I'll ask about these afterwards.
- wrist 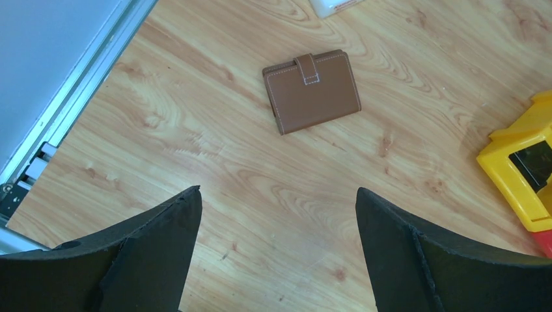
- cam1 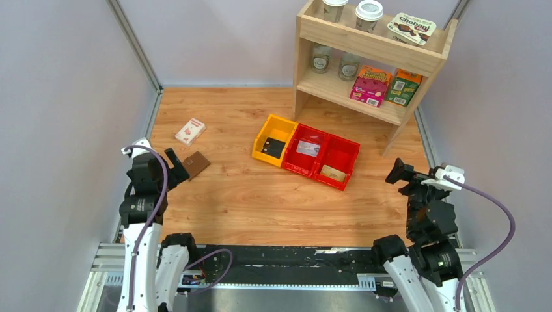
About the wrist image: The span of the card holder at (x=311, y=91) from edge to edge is 105 mm.
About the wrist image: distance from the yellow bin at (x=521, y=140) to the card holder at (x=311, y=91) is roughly 245 mm
